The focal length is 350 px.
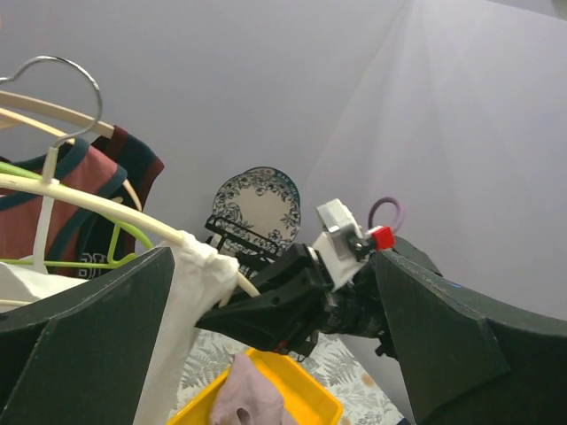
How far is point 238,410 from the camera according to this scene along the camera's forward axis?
655mm

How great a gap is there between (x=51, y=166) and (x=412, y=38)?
989 millimetres

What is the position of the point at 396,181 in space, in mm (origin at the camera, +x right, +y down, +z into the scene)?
(335, -95, 970)

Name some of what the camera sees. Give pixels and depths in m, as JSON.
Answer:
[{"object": "bunched shoulder", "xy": [190, 301], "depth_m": 0.295}]

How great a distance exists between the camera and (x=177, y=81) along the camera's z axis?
777 mm

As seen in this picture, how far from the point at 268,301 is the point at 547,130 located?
736 mm

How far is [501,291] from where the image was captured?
77.2cm

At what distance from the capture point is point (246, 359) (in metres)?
0.761

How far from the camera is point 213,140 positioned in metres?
0.927

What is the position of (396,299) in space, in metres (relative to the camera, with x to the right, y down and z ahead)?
(0.043, 0.030, 0.125)

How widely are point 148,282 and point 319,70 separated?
3.172 ft

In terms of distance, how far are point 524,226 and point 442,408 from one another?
815 mm

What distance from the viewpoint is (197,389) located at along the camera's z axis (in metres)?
0.738

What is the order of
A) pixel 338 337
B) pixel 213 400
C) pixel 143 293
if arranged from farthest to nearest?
pixel 338 337 > pixel 213 400 > pixel 143 293

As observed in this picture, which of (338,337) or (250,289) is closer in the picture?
(250,289)

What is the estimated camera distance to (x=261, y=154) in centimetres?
104.7

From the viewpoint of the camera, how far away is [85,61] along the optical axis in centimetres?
65.4

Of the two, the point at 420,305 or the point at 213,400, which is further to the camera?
the point at 213,400
